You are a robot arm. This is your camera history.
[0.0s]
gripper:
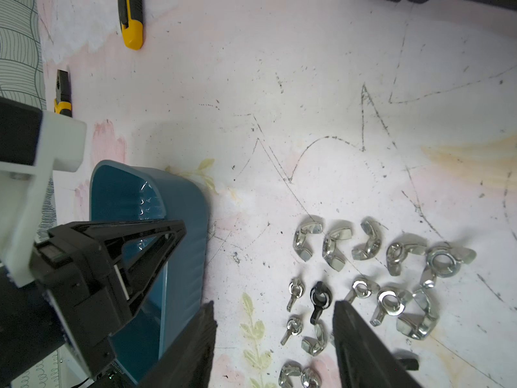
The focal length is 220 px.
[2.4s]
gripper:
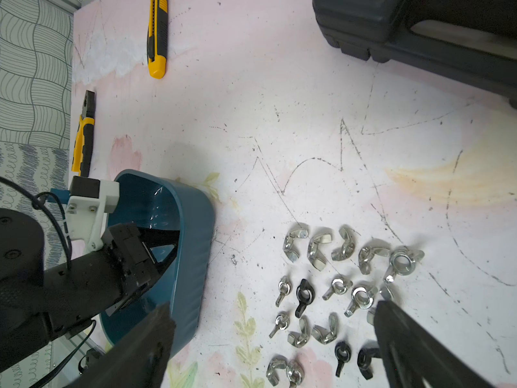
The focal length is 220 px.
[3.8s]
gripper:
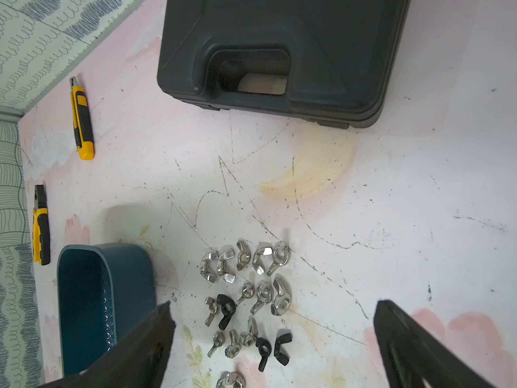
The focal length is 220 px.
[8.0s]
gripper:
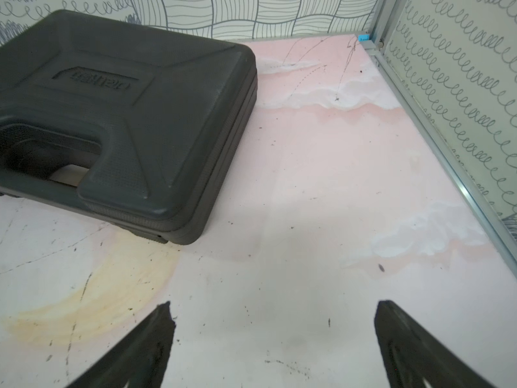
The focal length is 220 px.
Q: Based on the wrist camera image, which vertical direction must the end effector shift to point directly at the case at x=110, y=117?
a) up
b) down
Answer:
a
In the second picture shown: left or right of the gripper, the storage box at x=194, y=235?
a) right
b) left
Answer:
b
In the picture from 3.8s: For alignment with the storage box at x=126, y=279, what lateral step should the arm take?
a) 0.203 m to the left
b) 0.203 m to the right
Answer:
a
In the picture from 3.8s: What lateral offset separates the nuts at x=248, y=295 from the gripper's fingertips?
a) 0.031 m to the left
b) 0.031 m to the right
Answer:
a
